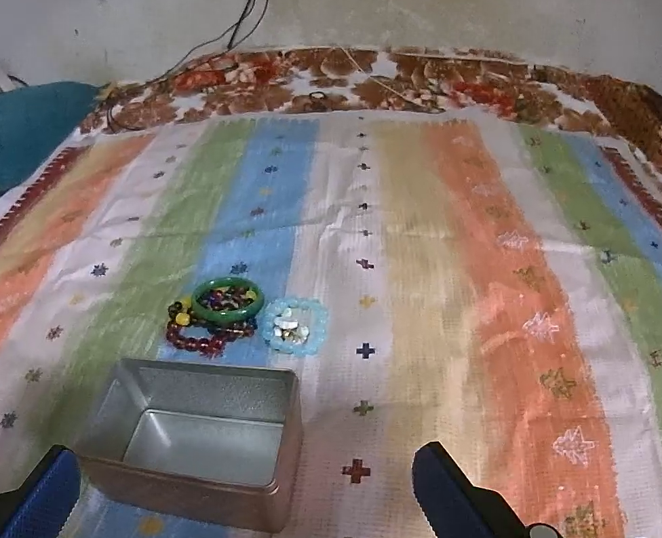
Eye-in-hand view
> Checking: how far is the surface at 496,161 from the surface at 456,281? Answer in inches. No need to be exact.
13
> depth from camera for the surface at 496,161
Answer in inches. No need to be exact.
26
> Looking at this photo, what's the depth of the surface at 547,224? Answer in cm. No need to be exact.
52
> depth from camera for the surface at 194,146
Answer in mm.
725
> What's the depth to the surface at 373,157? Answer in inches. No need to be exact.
25
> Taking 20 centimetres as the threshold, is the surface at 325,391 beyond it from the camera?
Yep.
